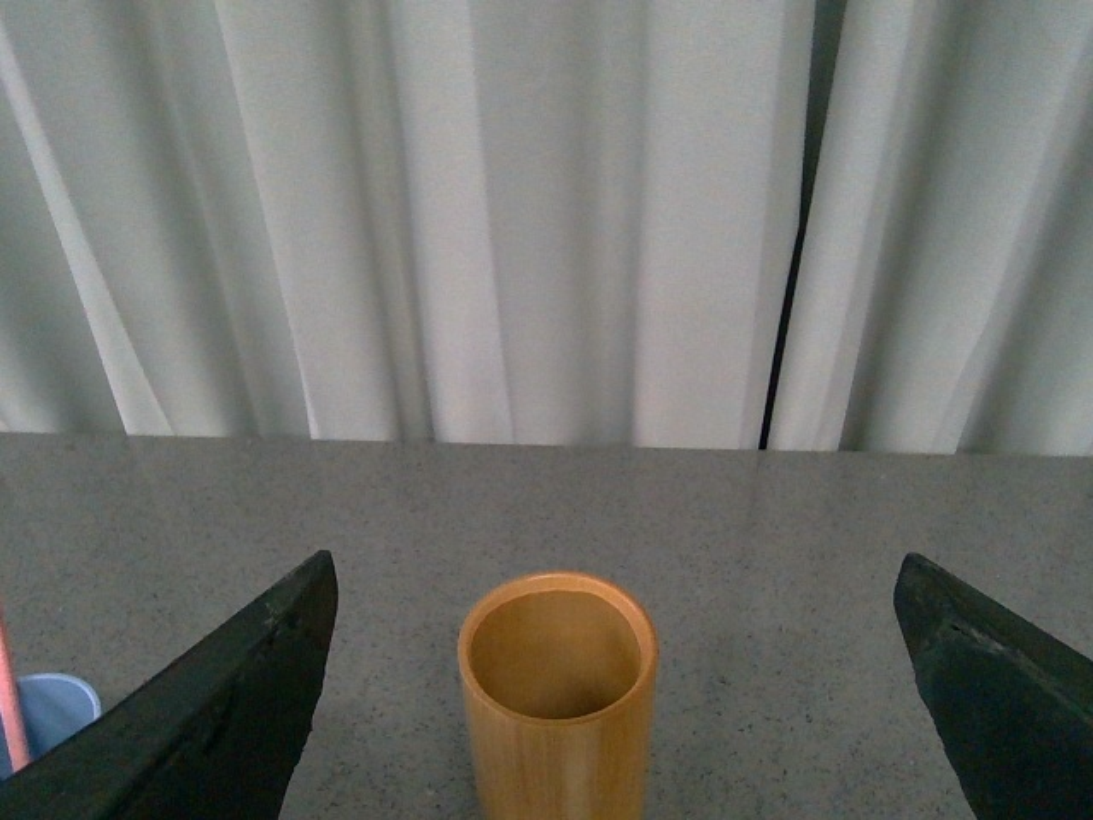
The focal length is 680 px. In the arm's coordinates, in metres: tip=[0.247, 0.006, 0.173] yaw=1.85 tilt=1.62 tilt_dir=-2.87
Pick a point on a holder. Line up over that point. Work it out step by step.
Holder: at (559, 692)
Spot straight below the gripper: below the image
Error right in the image ~ -0.008 m
Error up in the image ~ 0.160 m
Image right, in the arm's axes = (cos(yaw), sin(yaw)) = (cos(1.85), sin(1.85)) = (-0.276, 0.961)
Image up, in the arm's axes = (-sin(yaw), cos(yaw)) = (-0.961, -0.276)
Move = error right * image right + error up * image up = -0.008 * (-0.276, 0.961) + 0.160 * (-0.961, -0.276) = (-0.152, -0.052) m
Target = tip + move = (0.247, 0.006) + (-0.152, -0.052) = (0.095, -0.046) m
Length of the move = sqrt((-0.152)**2 + (-0.052)**2) = 0.161 m
Lined up before the move (within 0.02 m)? 0.161 >= 0.02, so no
